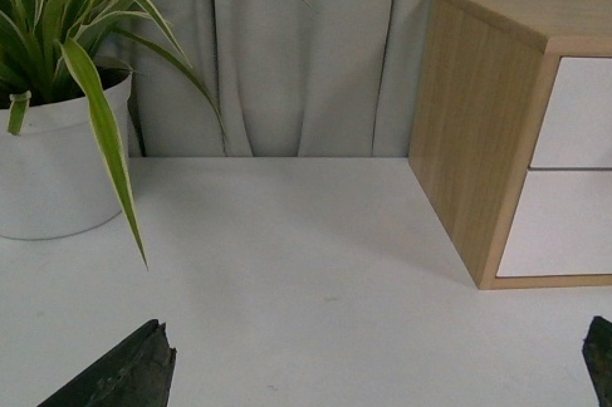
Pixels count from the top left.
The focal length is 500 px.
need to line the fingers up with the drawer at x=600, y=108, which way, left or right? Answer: right
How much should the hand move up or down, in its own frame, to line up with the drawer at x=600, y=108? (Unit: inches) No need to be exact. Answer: 1 down
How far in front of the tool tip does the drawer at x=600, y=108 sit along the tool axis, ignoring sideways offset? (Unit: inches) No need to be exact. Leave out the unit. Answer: 10
